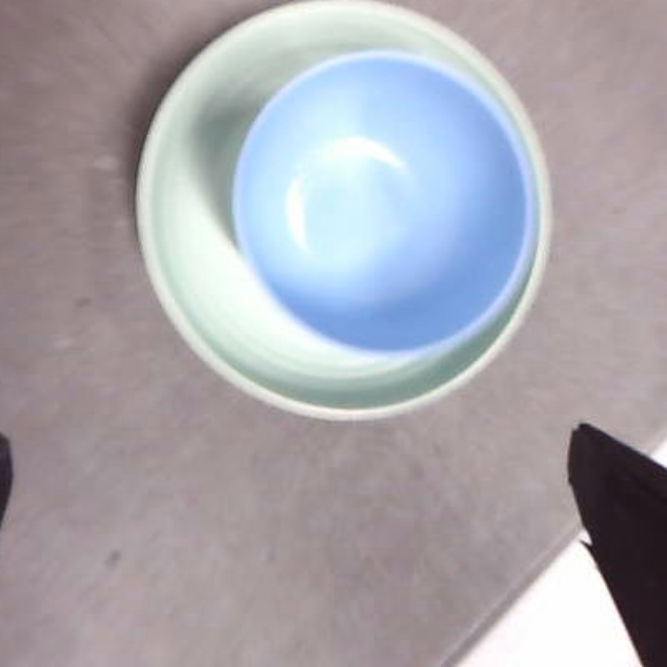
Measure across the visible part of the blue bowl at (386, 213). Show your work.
Real size ≈ 13.3 cm
Edge pixels: (385, 52), (385, 350)
Size in pixels = 350 - 52 = 298 px
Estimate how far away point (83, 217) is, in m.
0.371
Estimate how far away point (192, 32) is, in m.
0.388
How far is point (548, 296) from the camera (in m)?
0.408
